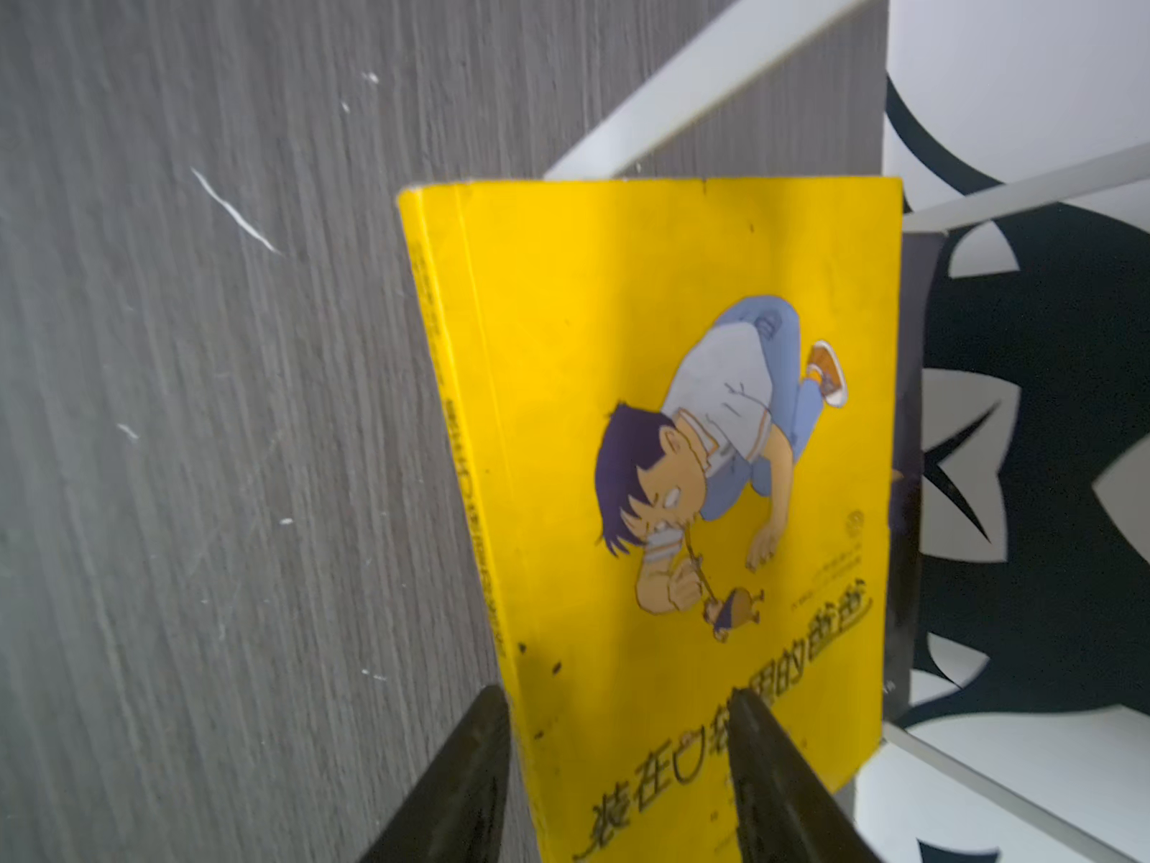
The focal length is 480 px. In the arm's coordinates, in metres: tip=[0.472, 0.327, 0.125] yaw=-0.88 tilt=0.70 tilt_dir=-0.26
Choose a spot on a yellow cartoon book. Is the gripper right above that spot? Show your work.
Yellow cartoon book: pixel (662, 328)
Spot straight below the gripper: (556, 653)
Error right in the picture ≈ 0.026 m
Error up in the picture ≈ 0.073 m
Picture right, in the arm's axes = (cos(yaw), sin(yaw)) = (cos(-0.88), sin(-0.88)) = (0.637, -0.771)
Picture up, in the arm's axes = (-sin(yaw), cos(yaw)) = (0.771, 0.637)
Move = error right × picture right + error up × picture up = 0.026 × (0.637, -0.771) + 0.073 × (0.771, 0.637) = (0.073, 0.026) m
Goal = tip + move = (0.472, 0.327) + (0.073, 0.026) = (0.545, 0.353) m
Length of the move = √(0.073² + 0.026²) = 0.077 m
Lined up (within 0.02 m)? 0.077 ≥ 0.02, so no
